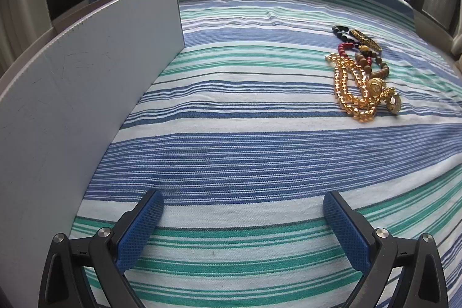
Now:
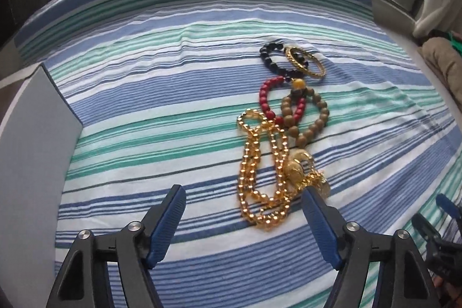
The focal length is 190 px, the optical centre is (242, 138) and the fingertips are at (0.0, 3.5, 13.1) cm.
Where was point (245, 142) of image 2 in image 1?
[334, 68]
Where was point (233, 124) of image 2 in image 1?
[323, 59]
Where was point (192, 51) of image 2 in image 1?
[280, 20]
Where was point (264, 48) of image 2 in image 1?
[336, 27]
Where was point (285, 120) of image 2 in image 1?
[360, 61]
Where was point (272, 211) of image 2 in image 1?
[362, 110]
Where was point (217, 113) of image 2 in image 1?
[309, 52]
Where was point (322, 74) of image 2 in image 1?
[380, 49]
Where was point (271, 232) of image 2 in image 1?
[364, 124]
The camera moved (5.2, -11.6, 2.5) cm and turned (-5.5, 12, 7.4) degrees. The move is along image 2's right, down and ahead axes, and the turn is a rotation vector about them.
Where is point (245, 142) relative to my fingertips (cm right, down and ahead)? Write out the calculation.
Match in image 1: (334, 68)
Lens distortion: too large to triangulate
Depth ≈ 18.0 cm
Right of the camera = (x − centre x) × depth ÷ focal length = (245 − 242) × 18.0 ÷ 190 = 0.3 cm
Down from the camera = (y − centre y) × depth ÷ focal length = (142 − 138) × 18.0 ÷ 190 = 0.4 cm
Offset = (right, down, depth) − fingertips = (0.3, 0.4, 18.0) − (0.0, 3.5, 13.1) = (0.3, -3.1, 4.9) cm
Is that point where the fingertips would close? no
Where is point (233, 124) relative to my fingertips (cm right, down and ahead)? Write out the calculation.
Match in image 1: (323, 59)
Lens distortion: too large to triangulate
Depth ≈ 18.9 cm
Right of the camera = (x − centre x) × depth ÷ focal length = (233 − 242) × 18.9 ÷ 190 = -0.9 cm
Down from the camera = (y − centre y) × depth ÷ focal length = (124 − 138) × 18.9 ÷ 190 = -1.4 cm
Offset = (right, down, depth) − fingertips = (-0.9, -1.4, 18.9) − (0.0, 3.5, 13.1) = (-0.9, -4.9, 5.8) cm
Is that point where the fingertips would close? no
